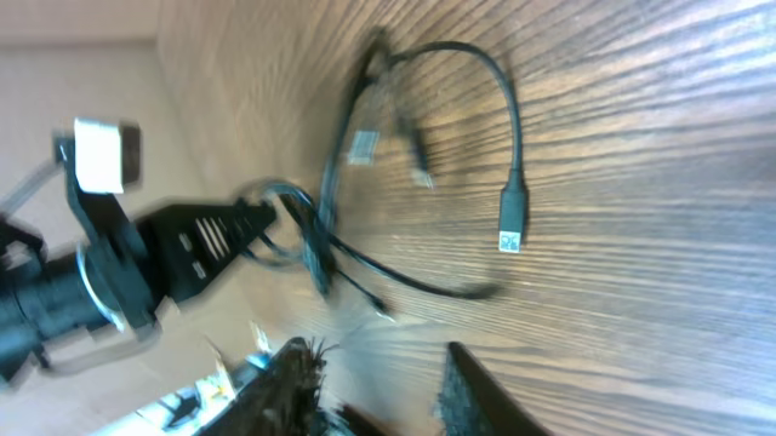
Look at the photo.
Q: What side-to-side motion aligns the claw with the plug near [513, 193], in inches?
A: right by 2.9 in
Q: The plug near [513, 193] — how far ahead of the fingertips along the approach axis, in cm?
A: roughly 14.1 cm
